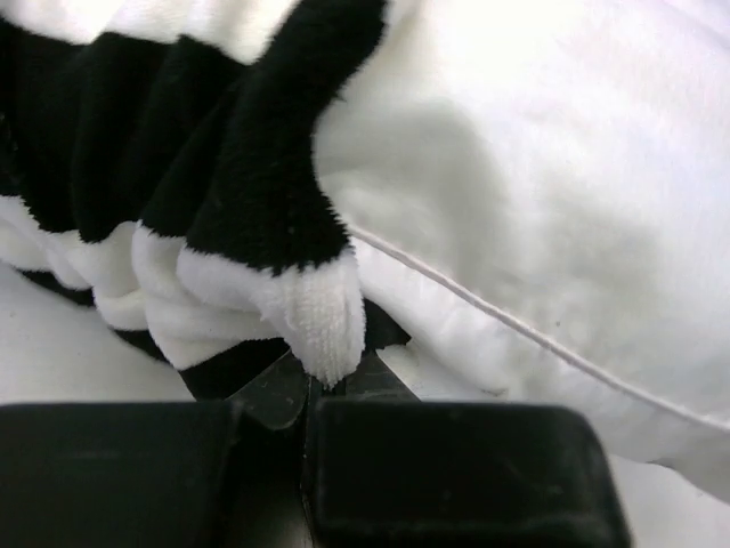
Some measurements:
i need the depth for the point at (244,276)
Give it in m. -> Approx. 0.102 m.
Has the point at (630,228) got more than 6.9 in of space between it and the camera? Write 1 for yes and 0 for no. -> 0
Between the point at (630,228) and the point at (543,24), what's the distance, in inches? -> Approx. 2.7 in.
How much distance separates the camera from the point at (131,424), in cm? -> Approx. 3.3 cm.
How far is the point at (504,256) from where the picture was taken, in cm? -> Approx. 13.0 cm.
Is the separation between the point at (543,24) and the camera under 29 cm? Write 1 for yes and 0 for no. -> 1
